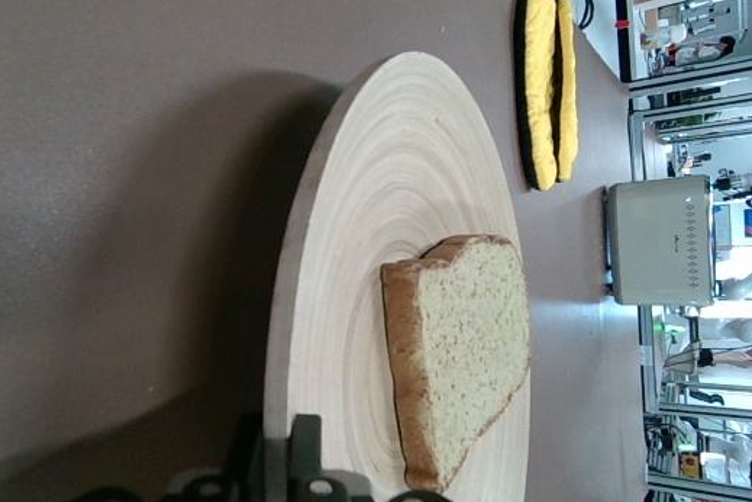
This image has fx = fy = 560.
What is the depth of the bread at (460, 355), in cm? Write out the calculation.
Real size ≈ 11.2 cm
Edge pixels: (449, 239), (470, 448)
Size in pixels = √((470 − 449)² + (448 − 239)²) = 210 px
Distance = focal length × real size / size in pixels = 560 × 11.2 / 210 = 29.9 cm
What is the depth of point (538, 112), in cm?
58.1
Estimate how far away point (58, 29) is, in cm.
15.6
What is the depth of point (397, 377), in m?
0.27
